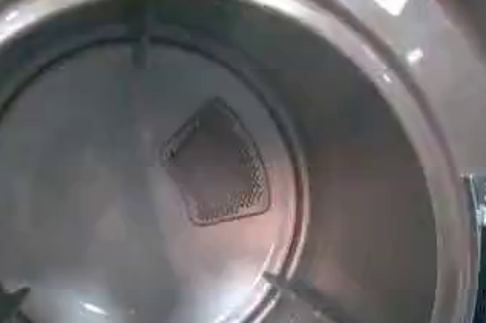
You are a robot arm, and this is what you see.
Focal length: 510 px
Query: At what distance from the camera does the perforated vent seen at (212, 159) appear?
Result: 13.7 centimetres
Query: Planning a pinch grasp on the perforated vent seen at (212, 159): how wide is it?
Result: 2.3 centimetres
